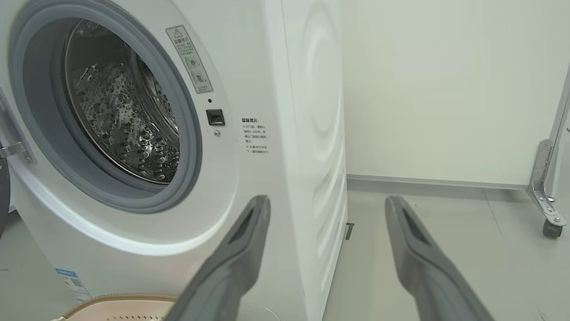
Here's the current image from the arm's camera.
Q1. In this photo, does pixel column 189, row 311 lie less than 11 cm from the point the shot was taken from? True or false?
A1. True

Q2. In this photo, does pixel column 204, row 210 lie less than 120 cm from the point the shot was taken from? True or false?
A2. True

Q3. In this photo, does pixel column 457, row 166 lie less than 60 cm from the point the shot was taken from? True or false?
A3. False

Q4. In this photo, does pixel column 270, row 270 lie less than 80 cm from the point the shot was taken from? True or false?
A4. True

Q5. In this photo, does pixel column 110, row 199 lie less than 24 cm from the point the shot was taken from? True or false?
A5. False

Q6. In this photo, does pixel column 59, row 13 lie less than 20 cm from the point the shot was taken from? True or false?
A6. False

